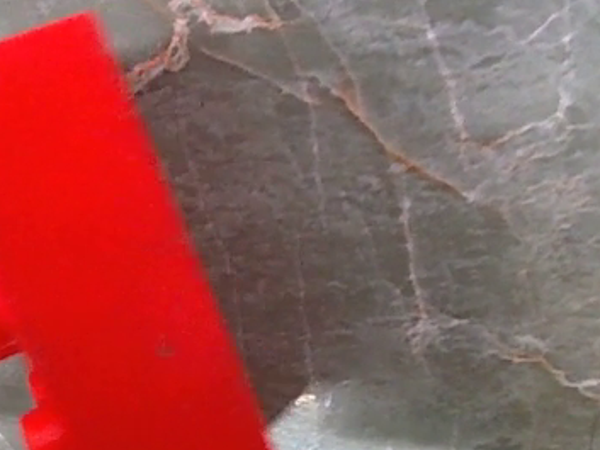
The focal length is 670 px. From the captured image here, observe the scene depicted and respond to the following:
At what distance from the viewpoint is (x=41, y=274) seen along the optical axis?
0.07 metres

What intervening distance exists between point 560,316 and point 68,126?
6.9 centimetres

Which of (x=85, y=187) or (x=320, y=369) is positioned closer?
(x=85, y=187)

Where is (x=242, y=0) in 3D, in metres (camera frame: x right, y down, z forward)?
(-0.007, -0.028, 0.087)

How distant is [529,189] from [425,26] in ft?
0.08

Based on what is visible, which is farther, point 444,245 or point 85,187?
point 444,245

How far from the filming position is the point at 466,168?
0.09 meters

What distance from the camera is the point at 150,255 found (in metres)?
0.07

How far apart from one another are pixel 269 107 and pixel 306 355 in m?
0.04

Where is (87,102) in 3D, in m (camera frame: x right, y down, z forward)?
(-0.022, -0.013, 0.069)

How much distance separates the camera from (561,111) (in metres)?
0.09

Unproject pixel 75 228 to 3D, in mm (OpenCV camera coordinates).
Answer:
(-24, 0, 70)

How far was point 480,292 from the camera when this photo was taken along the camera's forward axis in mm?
93

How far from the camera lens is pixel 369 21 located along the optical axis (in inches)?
3.37

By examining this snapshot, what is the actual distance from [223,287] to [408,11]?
45mm

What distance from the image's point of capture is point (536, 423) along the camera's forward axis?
3.82 inches

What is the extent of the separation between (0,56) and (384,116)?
0.153ft

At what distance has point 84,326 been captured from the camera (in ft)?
0.23

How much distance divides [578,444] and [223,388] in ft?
0.18

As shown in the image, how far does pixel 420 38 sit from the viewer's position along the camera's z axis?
0.09 m
